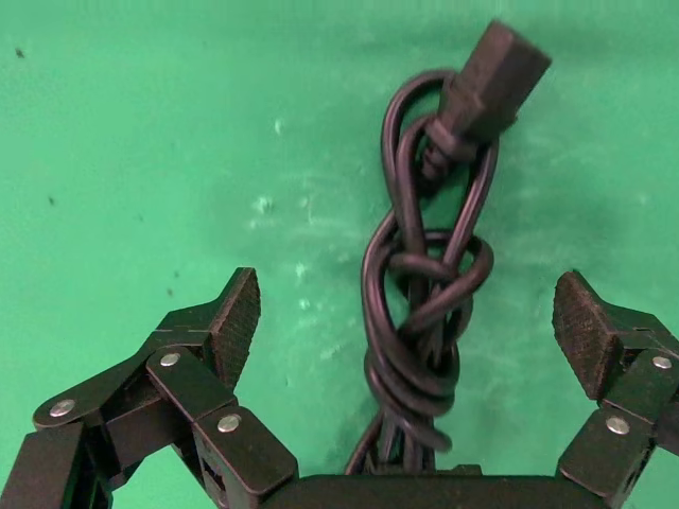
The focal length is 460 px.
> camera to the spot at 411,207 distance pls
I'd estimate 16.3 centimeters.
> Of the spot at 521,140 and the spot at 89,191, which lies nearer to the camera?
Should be the spot at 521,140.
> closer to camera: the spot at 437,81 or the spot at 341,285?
That would be the spot at 437,81.
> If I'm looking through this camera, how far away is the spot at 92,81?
19.1 centimeters from the camera.
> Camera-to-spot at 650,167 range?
Roughly 17.0 centimeters.
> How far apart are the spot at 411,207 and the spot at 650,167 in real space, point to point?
Roughly 9.8 centimeters.
